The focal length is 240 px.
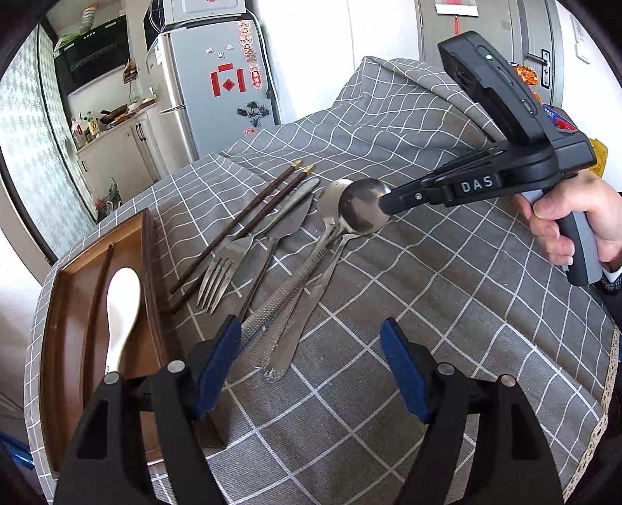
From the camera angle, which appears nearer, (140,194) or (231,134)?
(140,194)

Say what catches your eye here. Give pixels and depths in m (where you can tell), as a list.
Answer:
- fork (218, 272): 0.178 m
- wooden tray (62, 350)
- white ceramic spoon (121, 307): 0.142 m
- knife (280, 225): 0.223 m
- grey checked cloth (447, 310): 0.141 m
- fridge (218, 89): 0.659 m

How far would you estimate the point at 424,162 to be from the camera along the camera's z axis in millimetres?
285

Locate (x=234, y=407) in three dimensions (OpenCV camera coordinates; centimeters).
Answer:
(-4.3, 8.6, 11.3)

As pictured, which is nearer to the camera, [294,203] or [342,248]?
[342,248]

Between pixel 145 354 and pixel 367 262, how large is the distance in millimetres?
180

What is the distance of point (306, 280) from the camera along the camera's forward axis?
175 mm

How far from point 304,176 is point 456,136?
0.203 metres

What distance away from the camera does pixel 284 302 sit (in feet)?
0.536

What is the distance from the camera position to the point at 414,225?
0.204 metres

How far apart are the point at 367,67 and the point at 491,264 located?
0.434 meters

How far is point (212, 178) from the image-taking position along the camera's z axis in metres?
0.328

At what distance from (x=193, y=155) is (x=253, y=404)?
87.1cm

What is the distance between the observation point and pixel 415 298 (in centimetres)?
15.1

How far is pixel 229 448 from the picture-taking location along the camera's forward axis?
95mm

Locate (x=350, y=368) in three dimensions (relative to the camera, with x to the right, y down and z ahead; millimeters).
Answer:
(24, 64, 125)

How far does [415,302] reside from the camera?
149 mm
